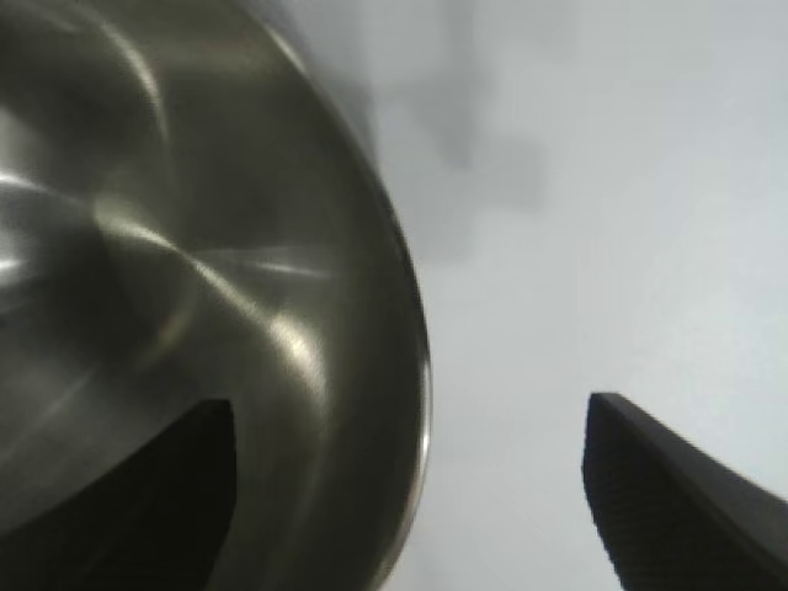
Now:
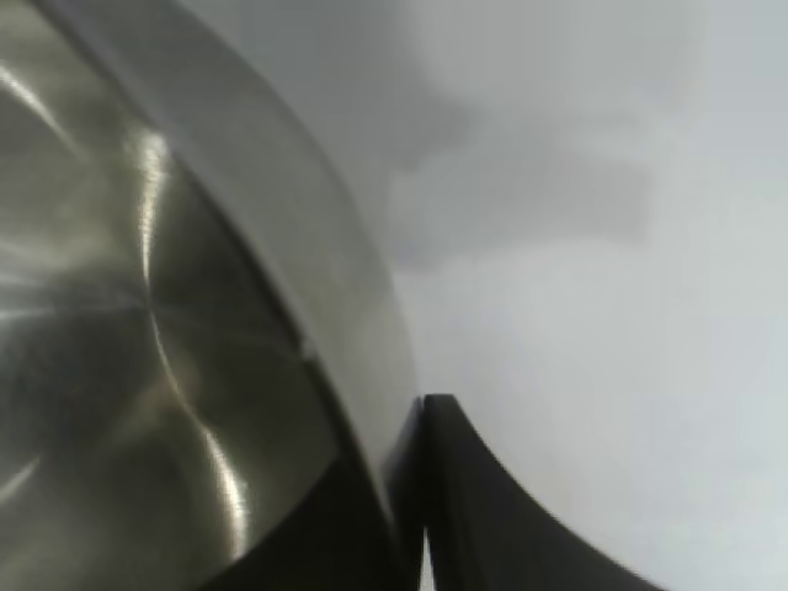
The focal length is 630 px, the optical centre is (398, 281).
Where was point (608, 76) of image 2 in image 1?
out of view
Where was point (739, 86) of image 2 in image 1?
out of view
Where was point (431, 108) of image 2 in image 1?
out of view
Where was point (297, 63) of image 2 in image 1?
out of view
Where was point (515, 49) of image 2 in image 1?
out of view
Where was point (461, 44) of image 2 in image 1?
out of view
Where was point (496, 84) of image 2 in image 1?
out of view
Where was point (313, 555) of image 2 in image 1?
on the gripper
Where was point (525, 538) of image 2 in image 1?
on the gripper
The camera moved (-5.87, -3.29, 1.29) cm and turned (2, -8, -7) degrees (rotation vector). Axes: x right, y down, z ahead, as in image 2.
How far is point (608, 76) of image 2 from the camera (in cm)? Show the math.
Same point in image 1: out of view, so can't triangulate
Depth by eye ~ 15.4 cm
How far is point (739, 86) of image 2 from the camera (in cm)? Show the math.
Same point in image 1: out of view, so can't triangulate
Depth by eye ~ 14.6 cm
